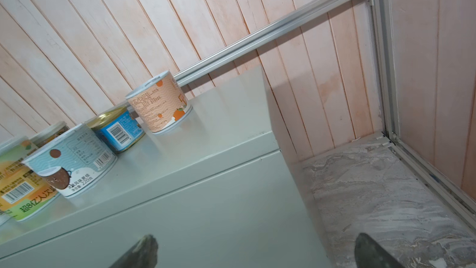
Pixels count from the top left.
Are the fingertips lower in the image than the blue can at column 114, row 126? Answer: yes
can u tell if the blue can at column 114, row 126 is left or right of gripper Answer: left
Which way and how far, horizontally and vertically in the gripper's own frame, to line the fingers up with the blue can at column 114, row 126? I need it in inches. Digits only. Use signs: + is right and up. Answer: [-8, -2]
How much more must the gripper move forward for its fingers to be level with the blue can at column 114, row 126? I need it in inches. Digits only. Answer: 8
